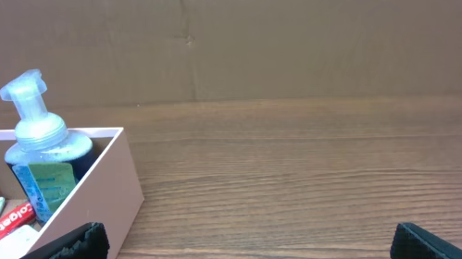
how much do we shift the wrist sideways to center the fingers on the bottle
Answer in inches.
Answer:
left 7.5 in
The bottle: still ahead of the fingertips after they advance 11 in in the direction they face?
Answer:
no
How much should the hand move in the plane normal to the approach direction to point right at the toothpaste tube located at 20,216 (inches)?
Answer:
left 9.8 in, then down 5.9 in
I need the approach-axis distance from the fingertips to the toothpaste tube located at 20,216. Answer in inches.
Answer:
7.3 in
